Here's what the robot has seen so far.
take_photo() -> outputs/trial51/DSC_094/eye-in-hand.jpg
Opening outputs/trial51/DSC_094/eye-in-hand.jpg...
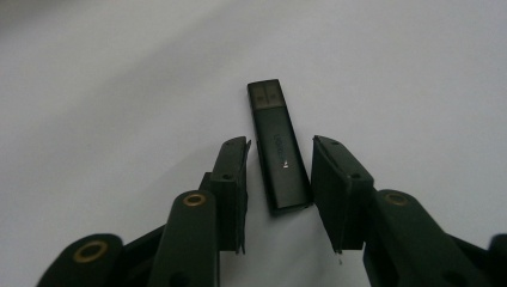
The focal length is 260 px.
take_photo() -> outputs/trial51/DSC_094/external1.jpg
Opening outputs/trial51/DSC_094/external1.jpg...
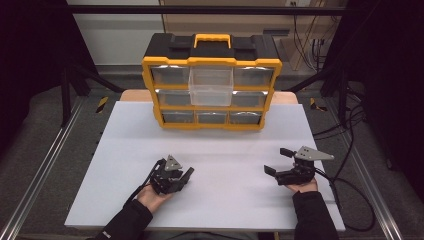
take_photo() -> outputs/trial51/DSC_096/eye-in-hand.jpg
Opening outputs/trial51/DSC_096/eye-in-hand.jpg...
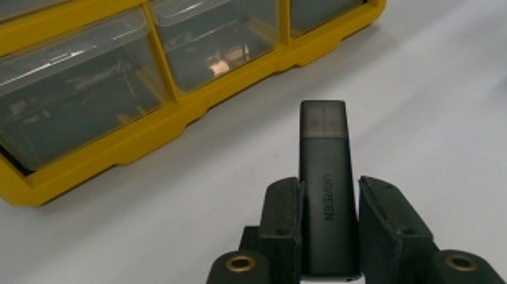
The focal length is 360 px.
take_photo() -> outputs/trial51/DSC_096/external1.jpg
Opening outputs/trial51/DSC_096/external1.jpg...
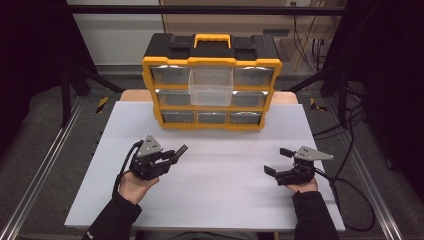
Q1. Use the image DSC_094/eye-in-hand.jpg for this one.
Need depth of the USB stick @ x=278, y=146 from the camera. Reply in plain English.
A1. Maybe 4.4in.

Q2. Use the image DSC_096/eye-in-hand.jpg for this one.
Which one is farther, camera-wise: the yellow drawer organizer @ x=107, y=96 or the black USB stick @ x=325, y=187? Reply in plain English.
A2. The yellow drawer organizer, I'd say.

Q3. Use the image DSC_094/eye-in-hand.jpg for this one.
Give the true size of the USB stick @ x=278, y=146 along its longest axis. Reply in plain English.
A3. 2.4in end to end.

